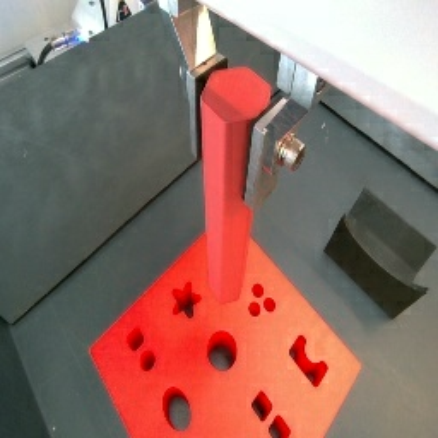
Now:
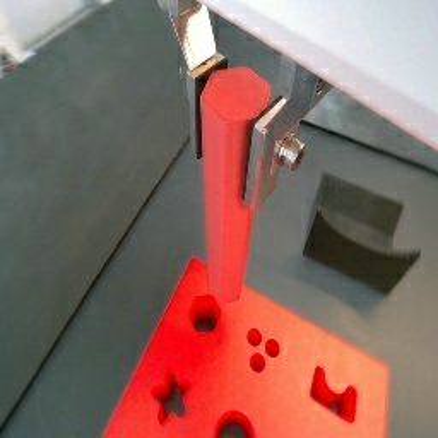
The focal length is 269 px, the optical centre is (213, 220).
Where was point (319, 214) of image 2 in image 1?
[342, 221]
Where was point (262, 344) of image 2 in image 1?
[262, 298]
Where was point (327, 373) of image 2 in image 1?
[308, 344]
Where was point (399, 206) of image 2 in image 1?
[432, 246]
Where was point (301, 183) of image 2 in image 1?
[343, 191]
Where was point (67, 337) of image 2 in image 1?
[124, 233]
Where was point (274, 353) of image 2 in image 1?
[270, 308]
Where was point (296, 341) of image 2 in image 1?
[290, 309]
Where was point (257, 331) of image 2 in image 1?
[261, 287]
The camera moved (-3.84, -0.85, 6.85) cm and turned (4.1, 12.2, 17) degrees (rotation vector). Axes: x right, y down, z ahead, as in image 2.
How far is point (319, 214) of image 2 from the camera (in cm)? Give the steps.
In image 1: (342, 221)
Lens distortion: small
Corrected for the turn = (342, 221) rotated by (-4.1, -12.2, -17) degrees = (276, 212)
Disparity in x = 276 - 319 = -43 px
Pixels from centre = 276 - 213 = 63 px
Depth = (focal length × move right - pixels from centre × move ahead) / disparity = (269 × (-3.84) - 63 × 6.85) / (-43) = (-1032.96 - 431.55) / (-43) = -1464.51 / (-43) = 34.1 cm
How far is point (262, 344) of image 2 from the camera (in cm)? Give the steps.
In image 1: (262, 298)
Lens distortion: small, but non-square pixels can throw off triangulation
Depth by eye ≈ 28.1 cm
